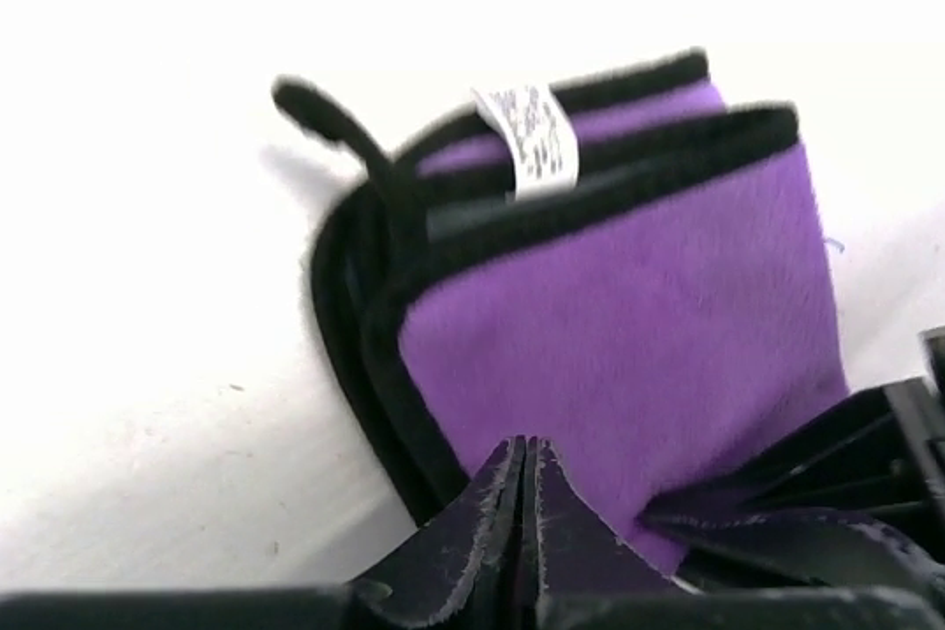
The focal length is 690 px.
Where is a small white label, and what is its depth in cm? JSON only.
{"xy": [527, 115], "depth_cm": 19.3}
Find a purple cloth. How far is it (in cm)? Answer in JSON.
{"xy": [667, 345], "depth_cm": 21.4}
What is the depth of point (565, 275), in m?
0.196
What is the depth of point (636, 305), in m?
0.208
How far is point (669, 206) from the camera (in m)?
0.213
